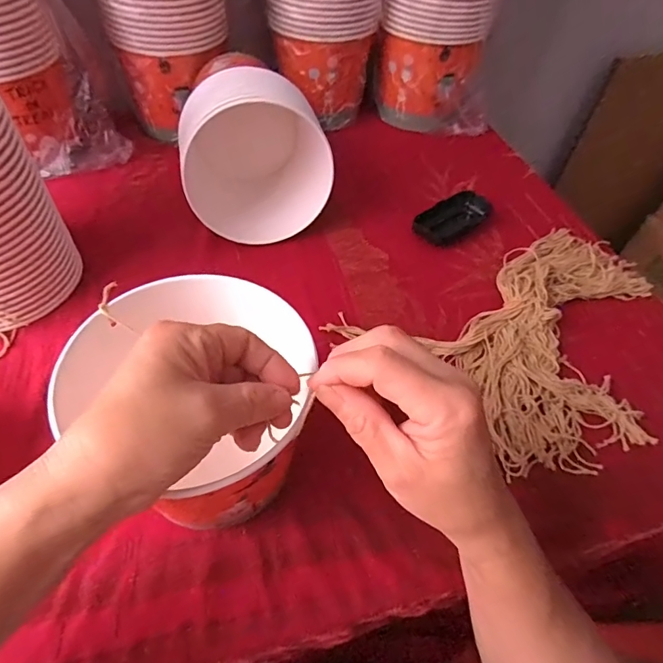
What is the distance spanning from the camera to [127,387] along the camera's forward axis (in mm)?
191

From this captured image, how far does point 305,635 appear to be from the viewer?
0.307m

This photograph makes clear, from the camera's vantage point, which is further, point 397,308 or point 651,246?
point 651,246

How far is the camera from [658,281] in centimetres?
130.7

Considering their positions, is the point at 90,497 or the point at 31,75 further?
the point at 31,75

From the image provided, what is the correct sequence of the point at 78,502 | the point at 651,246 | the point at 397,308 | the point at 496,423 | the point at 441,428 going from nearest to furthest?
the point at 78,502
the point at 441,428
the point at 496,423
the point at 397,308
the point at 651,246

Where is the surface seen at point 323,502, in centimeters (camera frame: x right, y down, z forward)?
(-0.7, 14.3, 36.2)

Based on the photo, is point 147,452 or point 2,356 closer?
point 147,452

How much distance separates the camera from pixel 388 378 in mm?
216

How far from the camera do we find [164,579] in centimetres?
31.7

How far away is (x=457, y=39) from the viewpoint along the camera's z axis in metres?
0.658

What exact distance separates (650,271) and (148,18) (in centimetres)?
137.6

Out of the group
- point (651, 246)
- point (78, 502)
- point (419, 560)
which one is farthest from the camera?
point (651, 246)

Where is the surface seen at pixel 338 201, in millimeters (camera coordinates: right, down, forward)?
(9, -181, 639)

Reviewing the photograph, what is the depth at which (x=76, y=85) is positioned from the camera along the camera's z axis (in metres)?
0.590

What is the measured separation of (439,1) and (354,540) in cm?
67.4

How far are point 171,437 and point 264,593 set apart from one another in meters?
0.193

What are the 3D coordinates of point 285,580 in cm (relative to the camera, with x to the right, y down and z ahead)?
(-3.5, 18.7, 32.3)

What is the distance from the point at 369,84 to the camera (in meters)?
0.755

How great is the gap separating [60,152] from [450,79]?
57.7 centimetres

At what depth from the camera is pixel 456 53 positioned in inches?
26.87

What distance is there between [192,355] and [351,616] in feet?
0.775

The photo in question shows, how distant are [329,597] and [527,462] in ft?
0.678
